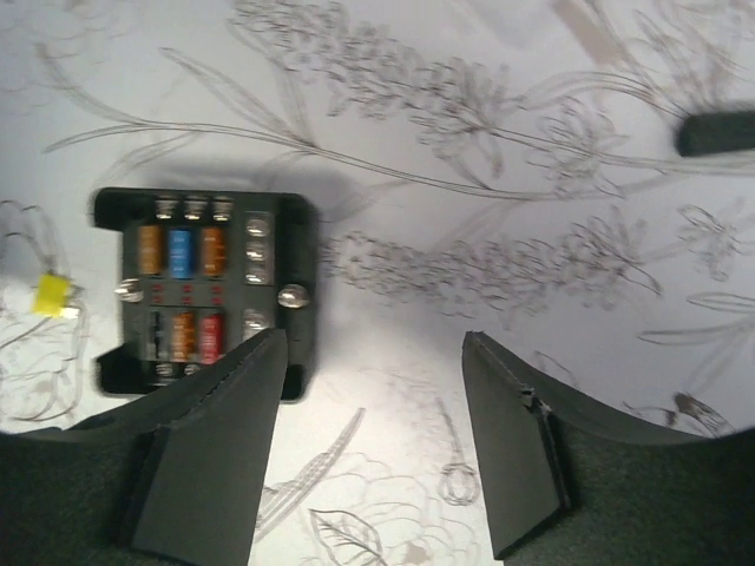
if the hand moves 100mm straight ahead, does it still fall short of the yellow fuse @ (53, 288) no
